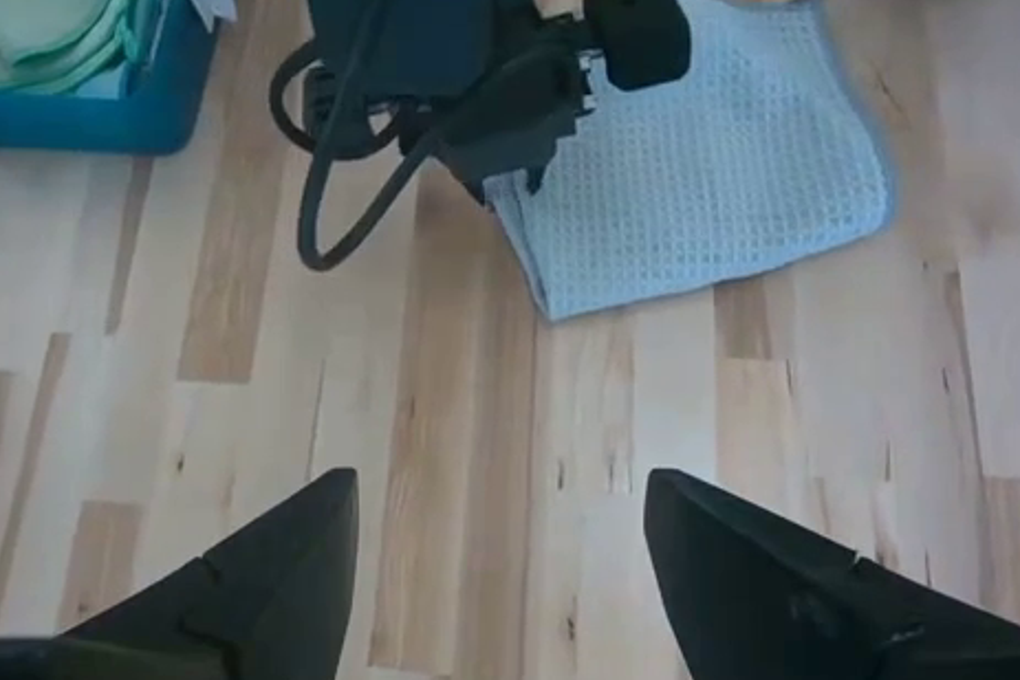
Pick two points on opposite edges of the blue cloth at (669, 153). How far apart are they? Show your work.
Real size ~ 22.8 cm
Edges: (499, 215), (849, 88)
Size in pixels = sqrt((849 - 499)**2 + (215 - 88)**2) = 372 px
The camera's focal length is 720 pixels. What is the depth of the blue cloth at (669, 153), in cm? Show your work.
Depth = focal length * real size / size in pixels = 720 * 22.8 / 372 = 44.1 cm
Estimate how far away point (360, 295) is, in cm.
42.6
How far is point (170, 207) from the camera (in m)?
0.46
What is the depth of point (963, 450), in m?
0.36
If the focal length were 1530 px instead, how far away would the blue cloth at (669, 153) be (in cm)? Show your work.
Depth = focal length * real size / size in pixels = 1530 * 22.8 / 372 = 93.8 cm
